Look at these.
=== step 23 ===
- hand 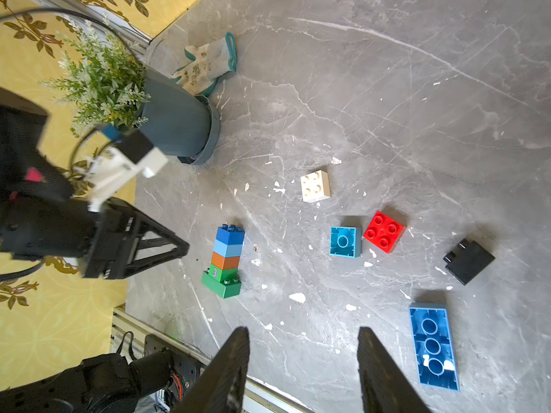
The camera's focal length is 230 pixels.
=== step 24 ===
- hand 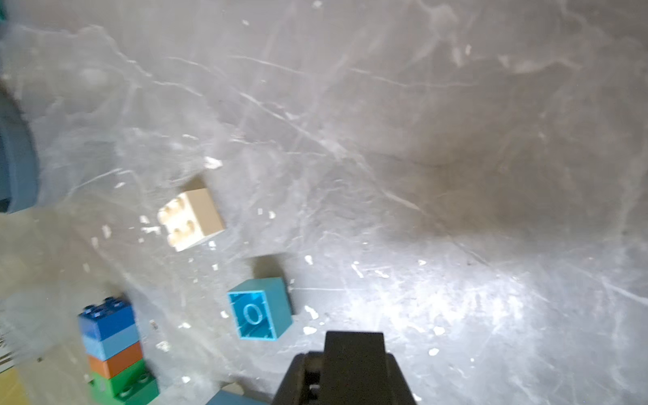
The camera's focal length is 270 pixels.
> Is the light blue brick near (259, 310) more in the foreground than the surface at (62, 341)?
yes
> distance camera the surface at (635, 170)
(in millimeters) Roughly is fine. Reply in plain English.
I'd say 103 millimetres.
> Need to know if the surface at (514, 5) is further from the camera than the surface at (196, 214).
no
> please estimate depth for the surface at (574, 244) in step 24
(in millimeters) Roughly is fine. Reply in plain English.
Maybe 115 millimetres.
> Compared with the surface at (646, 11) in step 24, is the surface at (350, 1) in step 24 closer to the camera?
no
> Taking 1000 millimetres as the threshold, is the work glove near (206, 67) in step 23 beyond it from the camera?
no
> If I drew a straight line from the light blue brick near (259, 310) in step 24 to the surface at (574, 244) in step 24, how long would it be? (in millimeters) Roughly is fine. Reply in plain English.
Just about 172 millimetres.
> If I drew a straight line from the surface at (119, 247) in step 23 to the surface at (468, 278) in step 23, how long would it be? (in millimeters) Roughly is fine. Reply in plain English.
approx 331 millimetres
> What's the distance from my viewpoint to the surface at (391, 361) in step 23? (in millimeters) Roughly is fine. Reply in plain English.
It's about 71 millimetres away.
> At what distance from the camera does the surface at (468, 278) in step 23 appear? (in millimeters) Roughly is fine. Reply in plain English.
It's 181 millimetres away.
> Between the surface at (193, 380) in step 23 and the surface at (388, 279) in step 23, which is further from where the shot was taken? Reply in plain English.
The surface at (193, 380) in step 23 lies farther out.
